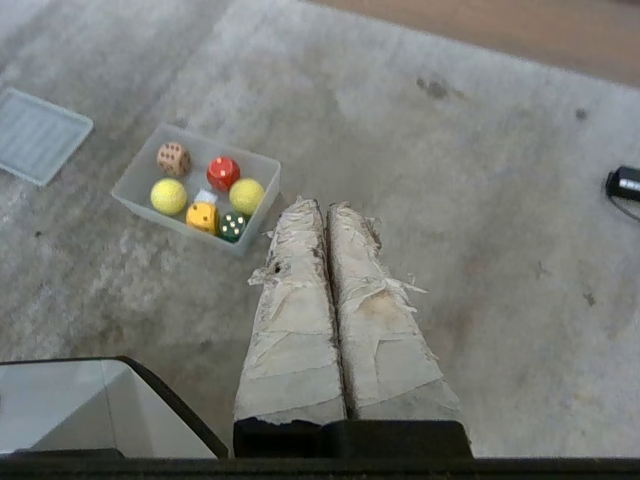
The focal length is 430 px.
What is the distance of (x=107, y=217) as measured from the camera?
2.648 ft

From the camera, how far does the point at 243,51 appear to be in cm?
99.2

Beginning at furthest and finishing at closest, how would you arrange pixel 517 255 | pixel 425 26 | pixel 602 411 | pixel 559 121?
1. pixel 425 26
2. pixel 559 121
3. pixel 517 255
4. pixel 602 411

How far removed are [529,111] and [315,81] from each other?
44.3 centimetres

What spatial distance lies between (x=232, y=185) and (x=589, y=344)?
65.6 centimetres

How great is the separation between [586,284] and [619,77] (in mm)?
491

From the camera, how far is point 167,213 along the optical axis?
30.50 inches

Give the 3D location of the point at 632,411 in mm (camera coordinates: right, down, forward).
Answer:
(460, 254, 667)

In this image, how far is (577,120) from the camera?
2.907 ft

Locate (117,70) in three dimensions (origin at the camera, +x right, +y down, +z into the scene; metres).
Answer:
(-0.484, -0.404, 0.981)

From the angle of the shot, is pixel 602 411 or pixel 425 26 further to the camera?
pixel 425 26

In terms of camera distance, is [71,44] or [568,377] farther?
[71,44]

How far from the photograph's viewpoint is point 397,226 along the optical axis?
791 mm

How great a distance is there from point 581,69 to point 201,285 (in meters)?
0.908

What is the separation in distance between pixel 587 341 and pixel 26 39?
140.2cm

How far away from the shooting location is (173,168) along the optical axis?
2.654ft

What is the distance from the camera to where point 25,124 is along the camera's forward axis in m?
0.913

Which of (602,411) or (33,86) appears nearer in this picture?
(602,411)

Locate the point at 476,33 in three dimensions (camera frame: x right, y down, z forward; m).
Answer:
(0.352, -0.471, 1.004)

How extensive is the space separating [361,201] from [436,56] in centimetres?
41.0

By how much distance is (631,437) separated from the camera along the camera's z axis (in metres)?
0.653

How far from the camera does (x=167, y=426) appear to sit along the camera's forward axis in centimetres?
42.6

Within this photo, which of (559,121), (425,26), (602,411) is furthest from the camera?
(425,26)
